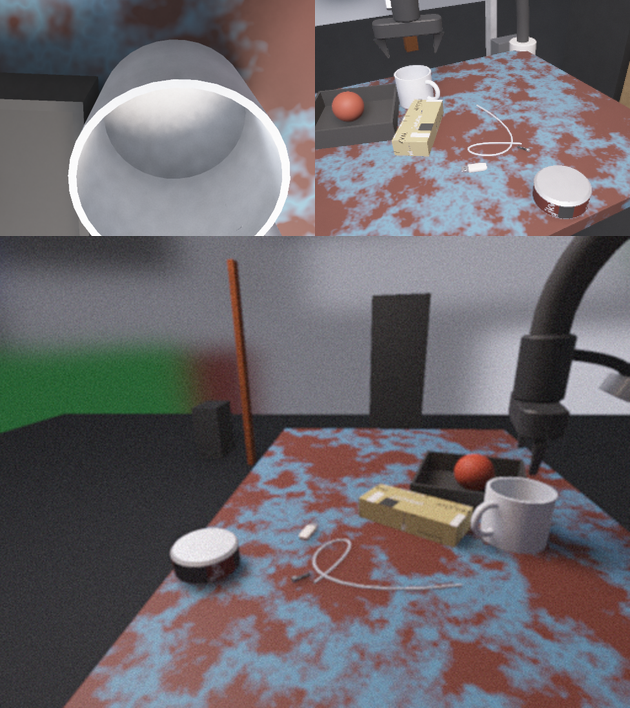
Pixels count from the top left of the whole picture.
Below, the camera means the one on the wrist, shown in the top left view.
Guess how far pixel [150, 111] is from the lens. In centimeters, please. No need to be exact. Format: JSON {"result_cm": 21}
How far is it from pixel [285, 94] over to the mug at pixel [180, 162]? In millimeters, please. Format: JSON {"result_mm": 72}
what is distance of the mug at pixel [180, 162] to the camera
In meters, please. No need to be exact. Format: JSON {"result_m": 0.22}
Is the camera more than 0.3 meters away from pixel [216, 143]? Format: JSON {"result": false}
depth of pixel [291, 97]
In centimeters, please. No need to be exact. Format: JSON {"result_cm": 21}
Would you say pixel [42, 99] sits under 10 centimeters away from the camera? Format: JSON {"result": false}
